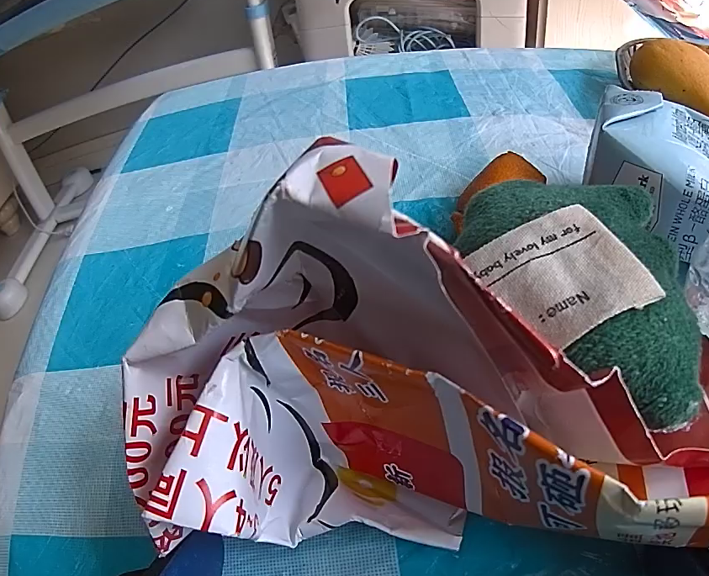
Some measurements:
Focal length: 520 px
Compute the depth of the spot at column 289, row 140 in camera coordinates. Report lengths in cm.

The depth of the spot at column 289, row 140 is 23.0cm.

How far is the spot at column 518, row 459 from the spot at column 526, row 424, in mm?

The Euclidean distance from the spot at column 518, row 459 to the spot at column 526, row 424 measures 6mm.

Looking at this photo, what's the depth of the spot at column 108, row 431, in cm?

The depth of the spot at column 108, row 431 is 13.7cm.

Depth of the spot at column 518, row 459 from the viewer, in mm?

Looking through the camera, the spot at column 518, row 459 is about 71mm away.

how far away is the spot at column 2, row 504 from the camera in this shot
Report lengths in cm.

The camera is separated from the spot at column 2, row 504 by 12.2cm.

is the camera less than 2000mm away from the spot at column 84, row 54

Yes.

